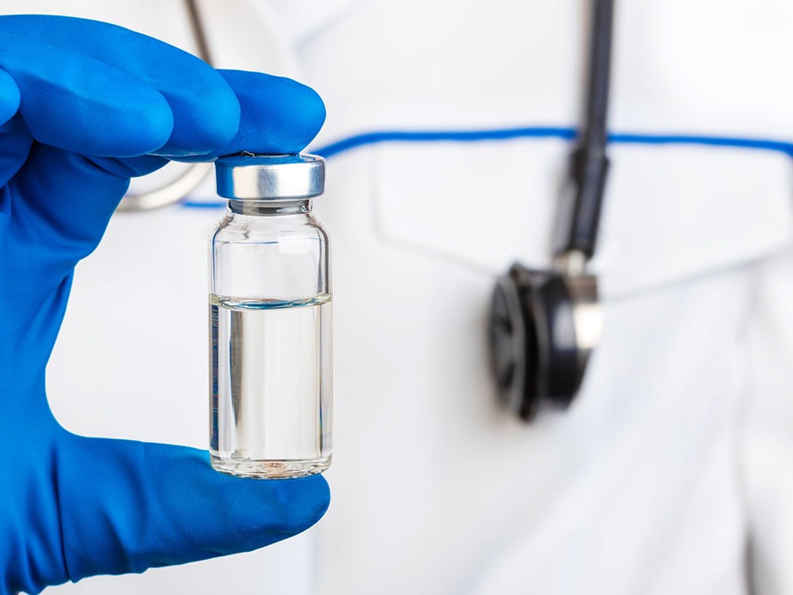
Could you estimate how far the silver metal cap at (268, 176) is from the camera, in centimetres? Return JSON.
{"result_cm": 31.5}
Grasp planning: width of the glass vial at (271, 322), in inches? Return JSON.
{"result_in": 1.0}
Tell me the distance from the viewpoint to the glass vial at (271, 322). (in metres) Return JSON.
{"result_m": 0.359}
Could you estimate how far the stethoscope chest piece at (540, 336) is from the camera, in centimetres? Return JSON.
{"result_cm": 39.5}
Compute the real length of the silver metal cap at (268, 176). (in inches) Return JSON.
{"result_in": 0.8}
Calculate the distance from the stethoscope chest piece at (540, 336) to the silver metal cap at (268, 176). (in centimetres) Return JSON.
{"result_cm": 10.8}
